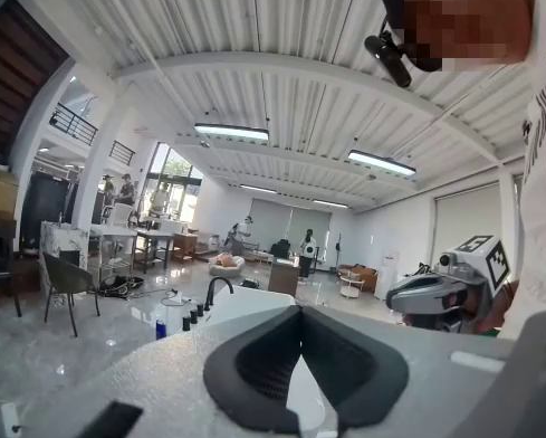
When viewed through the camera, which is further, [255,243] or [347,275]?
[255,243]

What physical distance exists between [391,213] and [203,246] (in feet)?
20.04

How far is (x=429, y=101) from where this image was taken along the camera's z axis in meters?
1.20

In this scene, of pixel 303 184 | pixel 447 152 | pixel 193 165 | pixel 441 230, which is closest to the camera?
pixel 447 152

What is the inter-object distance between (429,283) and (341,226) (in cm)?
554.2

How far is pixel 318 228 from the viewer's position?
537.7cm

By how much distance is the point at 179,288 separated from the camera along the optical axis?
8.843 ft

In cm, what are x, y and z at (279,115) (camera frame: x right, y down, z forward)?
(6.5, -157.0, 235.4)

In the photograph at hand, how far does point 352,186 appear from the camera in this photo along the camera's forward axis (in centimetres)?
437.2

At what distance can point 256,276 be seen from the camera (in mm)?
4334

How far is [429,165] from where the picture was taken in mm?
2319

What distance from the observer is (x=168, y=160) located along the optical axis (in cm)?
619.4

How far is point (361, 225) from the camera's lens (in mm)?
5249

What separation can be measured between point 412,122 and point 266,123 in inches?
86.92

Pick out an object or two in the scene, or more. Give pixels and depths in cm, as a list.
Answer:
- small blue bottle (160,330): 60.1 cm
- bathtub (241,304): 165.5 cm

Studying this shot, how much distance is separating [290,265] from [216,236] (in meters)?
3.58

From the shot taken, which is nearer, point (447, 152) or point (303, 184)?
point (447, 152)

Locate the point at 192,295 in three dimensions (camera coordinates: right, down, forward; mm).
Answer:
(-1350, 1237, 2563)
